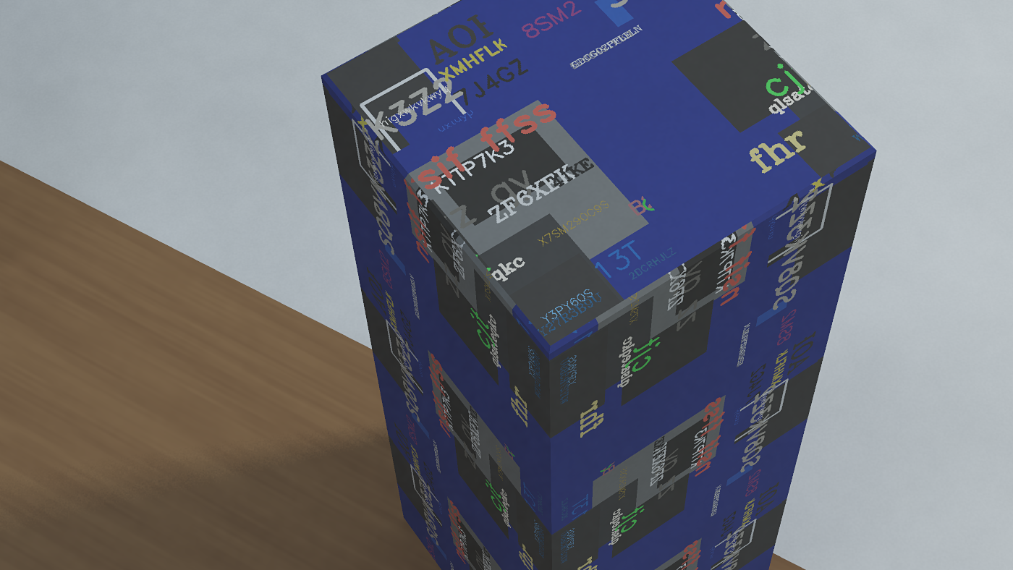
Q: Point [331, 58] from point [679, 566], distance? I need it in m.
A: Roughly 0.233 metres.
Q: Please report the distance between the lens and point [369, 246]. I need it in m.
A: Maybe 0.352 metres.
Q: Say the depth of point [158, 193]. I need it in m.
A: Maybe 0.544 metres.
Q: Could you work out the distance between point [369, 246] and point [158, 193]? I need it in m.
A: About 0.210 metres apart.
Q: In this picture, how far from the camera is point [679, 566]? I need it in m.
A: Looks like 0.413 metres.
Q: what is distance of point [321, 3] to the camera
I need it in m.
A: 0.584 metres or so.
Q: What's the extra depth of point [331, 58] beyond point [784, 192]? I need it in m.
A: Estimated 0.272 metres.
